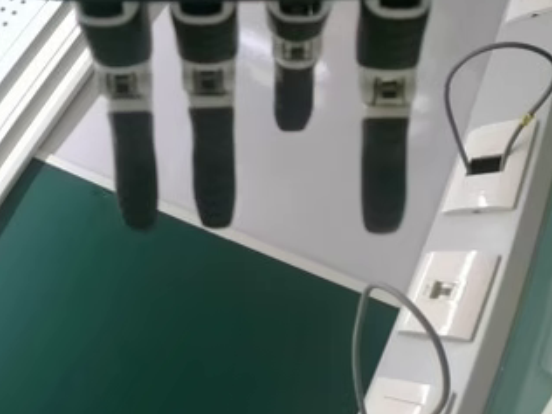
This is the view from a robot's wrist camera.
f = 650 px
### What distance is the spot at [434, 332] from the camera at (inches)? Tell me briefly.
It's about 22.2 inches away.

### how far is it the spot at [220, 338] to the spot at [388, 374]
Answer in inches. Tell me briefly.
It's about 7.1 inches.

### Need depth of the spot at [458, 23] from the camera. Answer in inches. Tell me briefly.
Looks like 35.5 inches.

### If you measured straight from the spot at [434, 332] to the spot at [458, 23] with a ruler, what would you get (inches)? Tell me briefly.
~20.5 inches

